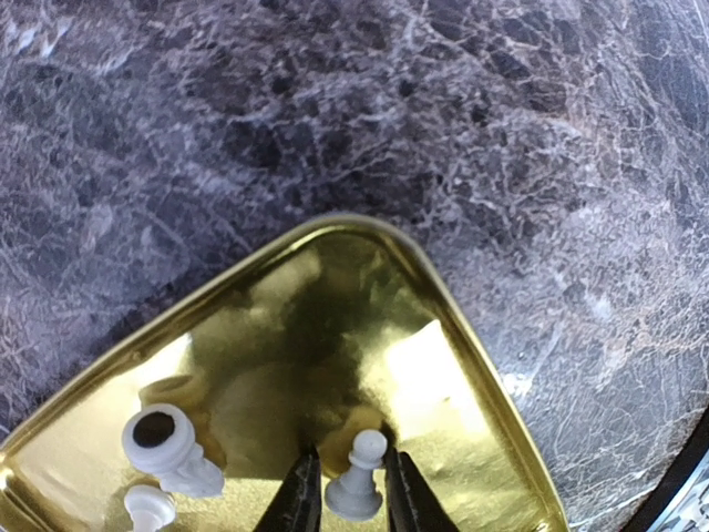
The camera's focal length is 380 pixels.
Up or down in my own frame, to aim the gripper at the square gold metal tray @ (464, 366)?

up

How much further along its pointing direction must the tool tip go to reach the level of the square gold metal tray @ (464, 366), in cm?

0.7

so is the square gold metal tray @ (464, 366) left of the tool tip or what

no

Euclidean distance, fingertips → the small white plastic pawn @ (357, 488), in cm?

0.7

